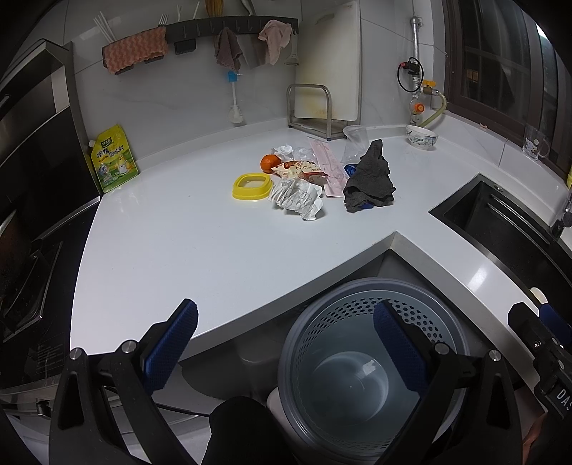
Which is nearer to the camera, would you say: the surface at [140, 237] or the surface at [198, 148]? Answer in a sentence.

In the comparison between the surface at [140, 237] and the surface at [198, 148], the closer to the camera is the surface at [140, 237].

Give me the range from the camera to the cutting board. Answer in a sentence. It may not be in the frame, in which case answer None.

The cutting board sits 0.470 meters from the camera.

